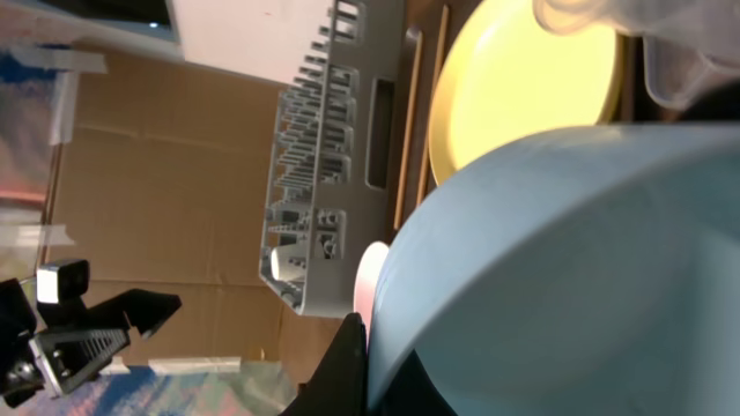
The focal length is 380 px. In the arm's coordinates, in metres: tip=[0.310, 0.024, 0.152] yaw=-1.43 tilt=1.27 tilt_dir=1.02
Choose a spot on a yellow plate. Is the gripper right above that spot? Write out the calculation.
Yellow plate: at (527, 82)
Spot straight below the gripper: (566, 334)
Gap right in the picture ≈ -0.093 m
Gap up in the picture ≈ 0.166 m
Picture right, in the arm's axes = (cos(yaw), sin(yaw)) = (cos(-1.43), sin(-1.43)) = (0.140, -0.990)
Picture up, in the arm's axes = (-sin(yaw), cos(yaw)) = (0.990, 0.140)
Move = gap right · picture right + gap up · picture up = -0.093 · (0.140, -0.990) + 0.166 · (0.990, 0.140) = (0.151, 0.115) m
Goal = tip + move = (0.310, 0.024) + (0.151, 0.115) = (0.461, 0.139) m
Distance to move = √(0.151² + 0.115²) = 0.190 m
Lined up (within 0.02 m)? 0.190 ≥ 0.02, so no
